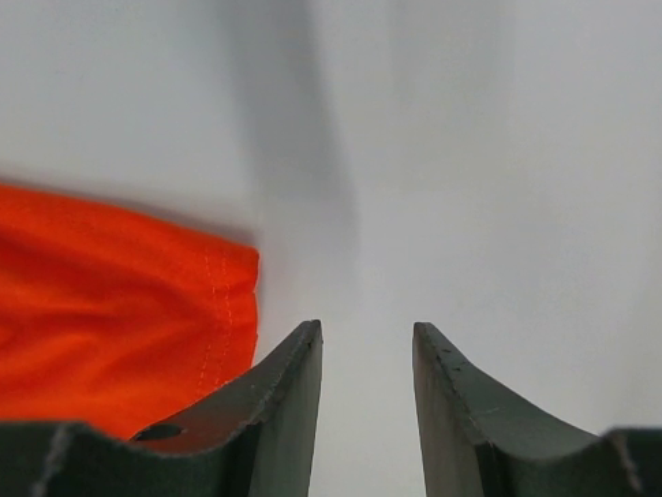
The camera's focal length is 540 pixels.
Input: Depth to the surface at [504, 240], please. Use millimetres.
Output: 199 mm
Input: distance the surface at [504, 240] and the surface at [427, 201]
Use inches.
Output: 1.4 in
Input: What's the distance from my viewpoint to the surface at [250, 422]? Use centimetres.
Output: 7.9 cm
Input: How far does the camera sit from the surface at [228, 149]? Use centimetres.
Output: 18.4 cm
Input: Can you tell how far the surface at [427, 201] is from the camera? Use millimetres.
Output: 192 mm
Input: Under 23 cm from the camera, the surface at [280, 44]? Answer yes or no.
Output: Yes
